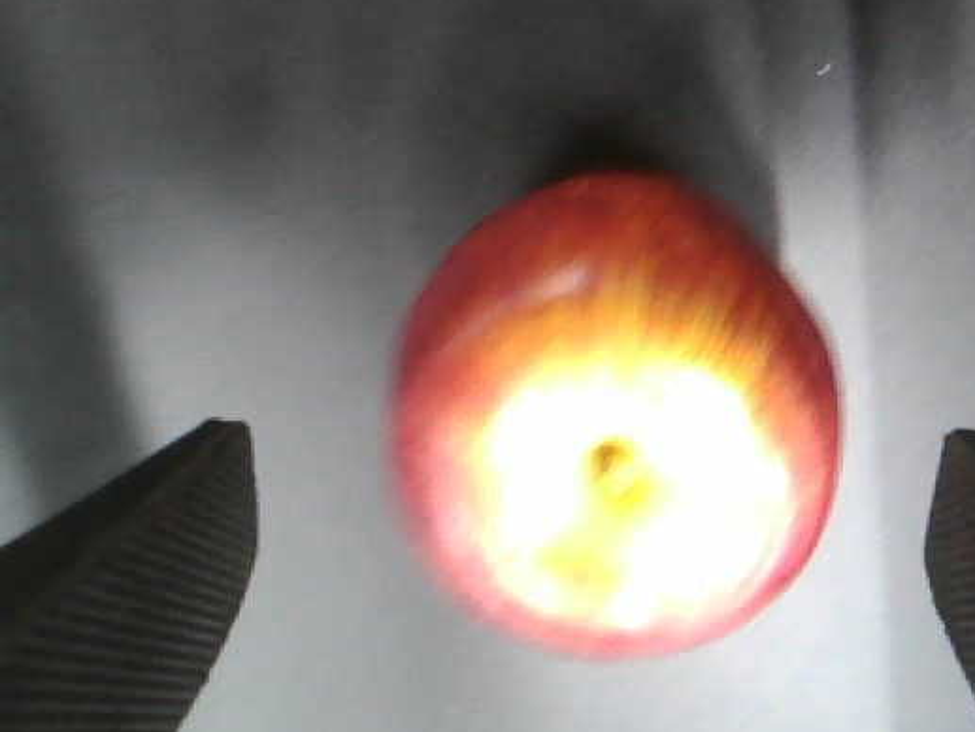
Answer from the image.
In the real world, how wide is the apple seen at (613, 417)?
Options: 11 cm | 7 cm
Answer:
7 cm
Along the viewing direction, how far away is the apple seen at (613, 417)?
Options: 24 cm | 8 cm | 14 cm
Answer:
14 cm
